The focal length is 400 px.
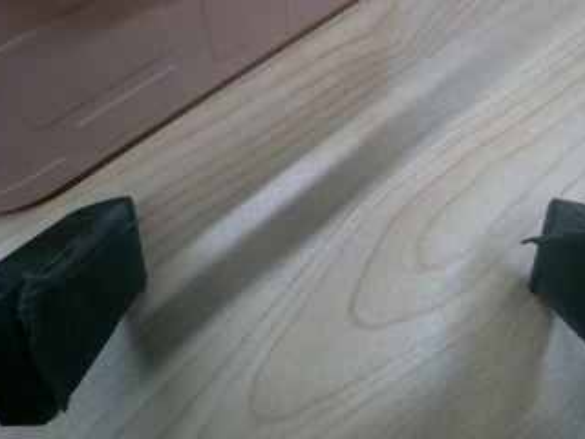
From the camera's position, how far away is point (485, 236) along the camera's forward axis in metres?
0.099

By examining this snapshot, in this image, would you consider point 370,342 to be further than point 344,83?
No

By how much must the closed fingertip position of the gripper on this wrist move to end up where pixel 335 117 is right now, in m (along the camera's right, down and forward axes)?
(-0.002, -0.031, 0.003)

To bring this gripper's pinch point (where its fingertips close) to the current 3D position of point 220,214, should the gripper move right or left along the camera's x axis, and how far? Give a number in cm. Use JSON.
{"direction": "left", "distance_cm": 3.3}

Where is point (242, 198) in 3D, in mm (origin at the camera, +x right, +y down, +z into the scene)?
(-13, -6, 105)

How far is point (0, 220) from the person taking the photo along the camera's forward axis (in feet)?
0.347

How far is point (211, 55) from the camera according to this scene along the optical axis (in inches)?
4.07

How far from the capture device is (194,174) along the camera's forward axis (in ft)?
0.356

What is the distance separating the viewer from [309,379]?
0.289 ft

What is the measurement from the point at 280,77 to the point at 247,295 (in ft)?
0.217

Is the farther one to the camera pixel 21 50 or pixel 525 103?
pixel 525 103

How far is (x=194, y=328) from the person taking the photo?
0.306ft

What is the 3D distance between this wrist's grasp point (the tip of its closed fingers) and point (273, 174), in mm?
24

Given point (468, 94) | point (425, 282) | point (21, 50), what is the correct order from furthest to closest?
1. point (468, 94)
2. point (425, 282)
3. point (21, 50)

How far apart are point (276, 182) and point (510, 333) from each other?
0.068 metres

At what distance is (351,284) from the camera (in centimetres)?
9.6

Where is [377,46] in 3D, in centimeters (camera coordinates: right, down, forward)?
(2.7, -5.4, 12.4)

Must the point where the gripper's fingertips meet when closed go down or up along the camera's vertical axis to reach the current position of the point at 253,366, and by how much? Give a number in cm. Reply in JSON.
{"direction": "down", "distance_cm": 3.1}

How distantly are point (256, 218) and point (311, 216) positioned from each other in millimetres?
14

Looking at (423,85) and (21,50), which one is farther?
(423,85)

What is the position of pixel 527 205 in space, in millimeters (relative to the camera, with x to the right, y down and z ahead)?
(62, -4, 102)

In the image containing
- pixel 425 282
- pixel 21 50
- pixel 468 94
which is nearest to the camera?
pixel 21 50

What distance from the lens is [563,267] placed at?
0.246 ft

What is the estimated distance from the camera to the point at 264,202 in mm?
105

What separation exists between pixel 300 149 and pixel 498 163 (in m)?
0.055

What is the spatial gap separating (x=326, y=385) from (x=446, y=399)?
27 millimetres

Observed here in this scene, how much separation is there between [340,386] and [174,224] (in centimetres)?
5.7
